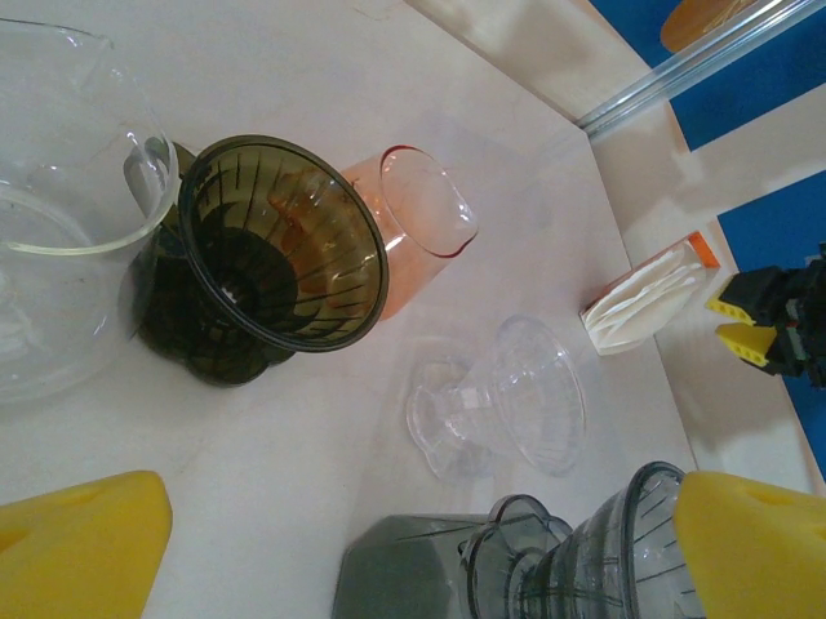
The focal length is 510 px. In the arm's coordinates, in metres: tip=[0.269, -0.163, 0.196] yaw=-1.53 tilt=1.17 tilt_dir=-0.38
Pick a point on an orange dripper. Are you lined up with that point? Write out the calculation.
Orange dripper: at (413, 226)
Where the gripper would land if lowered straight down: (114, 560)
Error right in the picture ≈ 0.088 m
Error up in the picture ≈ 0.176 m
Picture right, in the arm's axes = (cos(yaw), sin(yaw)) = (cos(-1.53), sin(-1.53)) = (0.041, -0.999)
Picture up, in the arm's axes = (-sin(yaw), cos(yaw)) = (0.999, 0.041)
Move = error right · picture right + error up · picture up = 0.088 · (0.041, -0.999) + 0.176 · (0.999, 0.041) = (0.179, -0.081) m
New position = tip + move = (0.269, -0.163) + (0.179, -0.081) = (0.448, -0.244) m
Distance to move = √(0.179² + (-0.081)²) = 0.196 m
Lined up (within 0.02 m)? 0.196 ≥ 0.02, so no
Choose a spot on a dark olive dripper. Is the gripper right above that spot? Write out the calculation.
Dark olive dripper: at (278, 252)
Where the gripper would land if lowered straight down: (114, 560)
Error right in the picture ≈ 0.029 m
Error up in the picture ≈ 0.152 m
Picture right, in the arm's axes = (cos(yaw), sin(yaw)) = (cos(-1.53), sin(-1.53)) = (0.041, -0.999)
Picture up, in the arm's axes = (-sin(yaw), cos(yaw)) = (0.999, 0.041)
Move = error right · picture right + error up · picture up = 0.029 · (0.041, -0.999) + 0.152 · (0.999, 0.041) = (0.153, -0.023) m
New position = tip + move = (0.269, -0.163) + (0.153, -0.023) = (0.422, -0.186) m
Distance to move = √(0.153² + (-0.023)²) = 0.155 m
Lined up (within 0.02 m)? 0.155 ≥ 0.02, so no
